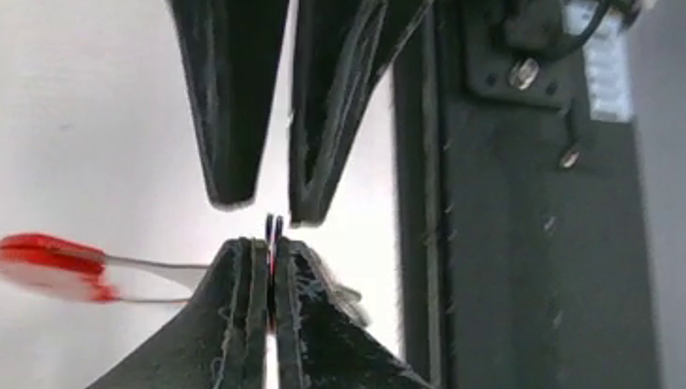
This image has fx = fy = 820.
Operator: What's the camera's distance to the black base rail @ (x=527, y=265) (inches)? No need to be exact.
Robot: 18
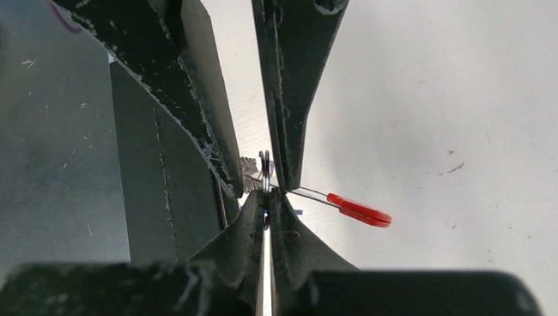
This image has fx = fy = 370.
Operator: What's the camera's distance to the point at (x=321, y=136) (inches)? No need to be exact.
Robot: 16
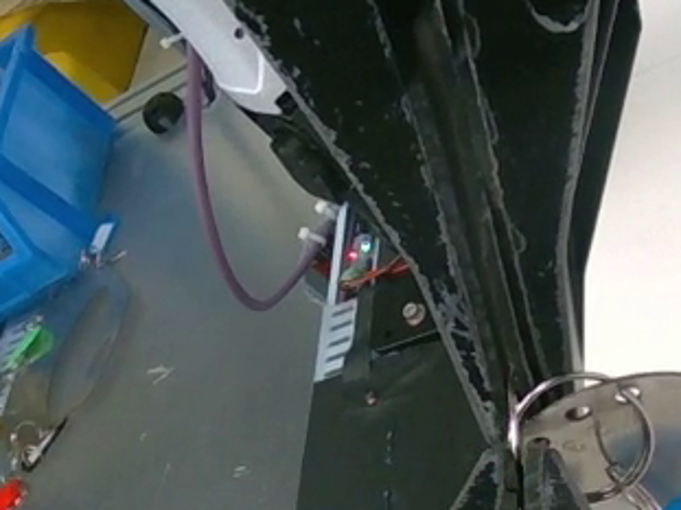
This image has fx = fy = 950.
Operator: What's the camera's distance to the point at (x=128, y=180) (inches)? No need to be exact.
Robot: 36
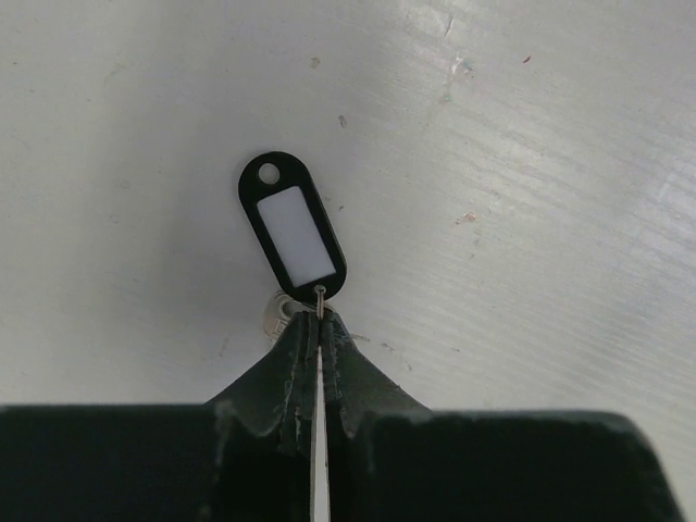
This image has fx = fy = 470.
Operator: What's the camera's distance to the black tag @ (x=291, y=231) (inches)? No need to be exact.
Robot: 6
